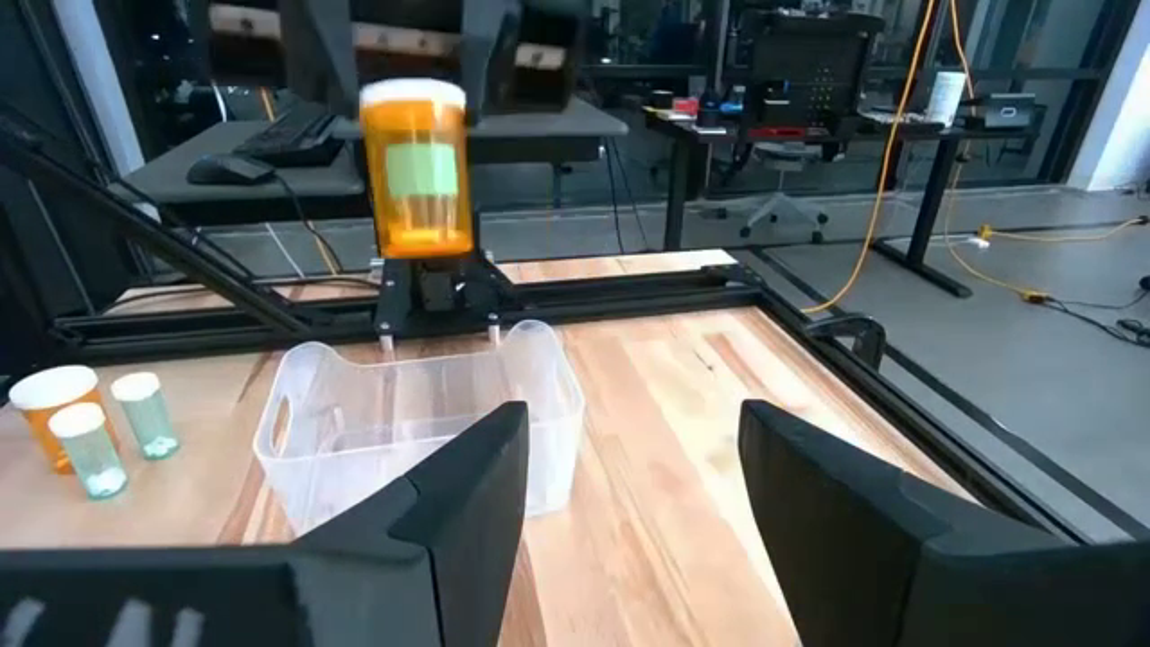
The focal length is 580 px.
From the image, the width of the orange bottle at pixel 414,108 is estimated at 4.0 centimetres.
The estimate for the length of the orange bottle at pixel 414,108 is 7.0 centimetres.
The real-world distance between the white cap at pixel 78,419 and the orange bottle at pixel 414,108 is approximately 32.8 centimetres.
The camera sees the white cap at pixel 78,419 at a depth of 36.7 centimetres.
